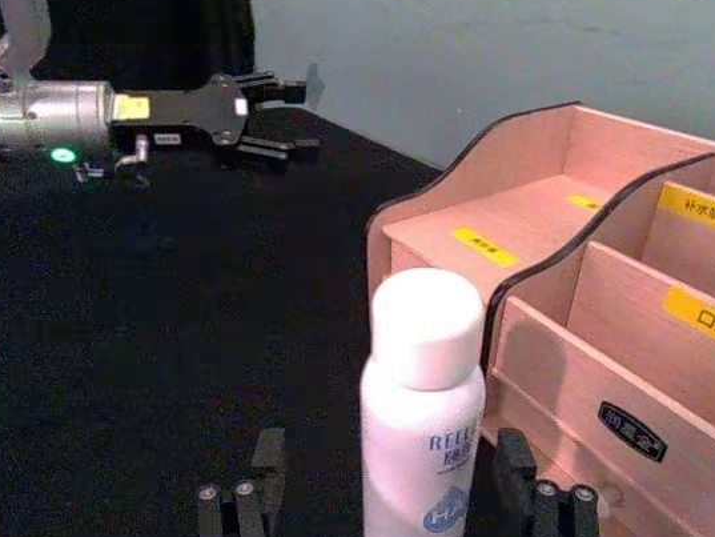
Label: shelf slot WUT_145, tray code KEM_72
(1) Of the box at pixel <583, 319> and the bottle at pixel <424, 411>, which sits deeper in the scene?
Solution: the box
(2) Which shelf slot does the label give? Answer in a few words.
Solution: WUT_145
(3) Can you tell how much farther the camera is from point <253, 8> than from point <498, 69>?
Solution: ~411 millimetres
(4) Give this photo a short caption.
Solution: Robot gripper near a cosmetics organizer
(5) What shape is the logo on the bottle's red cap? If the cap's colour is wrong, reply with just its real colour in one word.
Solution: White
(6) Need to know the nearer one: point <591, 195> or point <149, 523>.
Solution: point <149, 523>
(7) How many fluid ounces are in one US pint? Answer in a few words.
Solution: 16 fluid ounces
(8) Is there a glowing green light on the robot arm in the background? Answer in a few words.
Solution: Yes, there is.
(9) Looking at this photo, what's the depth of point <260, 25>?
Solution: ~953 millimetres
